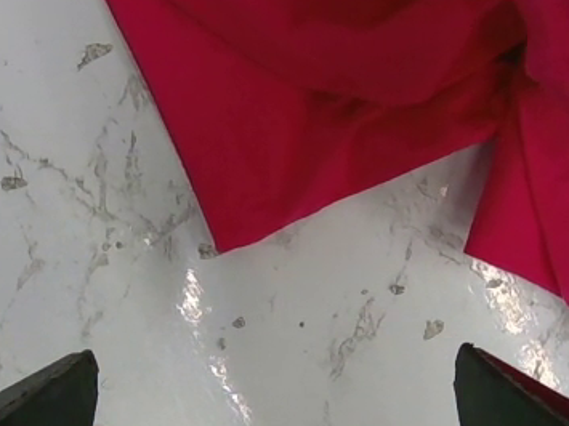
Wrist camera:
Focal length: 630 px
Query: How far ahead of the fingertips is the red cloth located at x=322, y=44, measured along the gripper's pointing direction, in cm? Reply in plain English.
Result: The approach depth from the fingertips to the red cloth located at x=322, y=44 is about 13.5 cm.
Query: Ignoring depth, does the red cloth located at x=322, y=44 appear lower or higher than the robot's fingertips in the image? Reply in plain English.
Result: In the image, the red cloth located at x=322, y=44 appears higher than the robot's fingertips.
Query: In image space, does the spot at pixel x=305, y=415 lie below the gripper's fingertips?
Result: Yes.
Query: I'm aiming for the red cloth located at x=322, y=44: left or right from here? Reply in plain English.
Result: Horizontally, the red cloth located at x=322, y=44 is offset from the gripper to the right.
